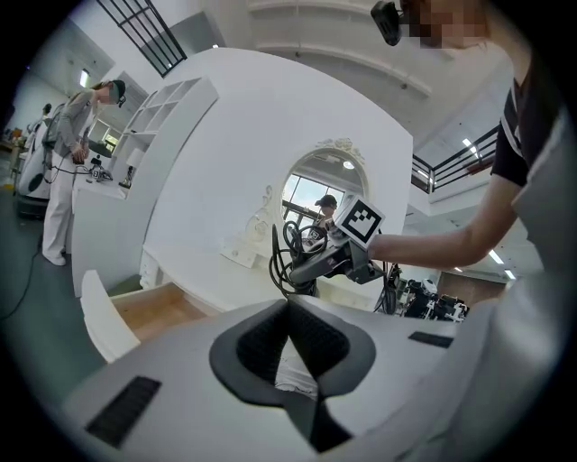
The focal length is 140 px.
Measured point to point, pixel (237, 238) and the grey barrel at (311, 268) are 55.3 cm apart.
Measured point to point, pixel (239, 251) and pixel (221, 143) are 74.8 cm apart.
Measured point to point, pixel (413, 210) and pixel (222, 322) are 342.7 cm apart.
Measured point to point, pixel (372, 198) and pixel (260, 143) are 71.7 cm apart.
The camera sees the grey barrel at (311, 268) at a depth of 22.9 cm.
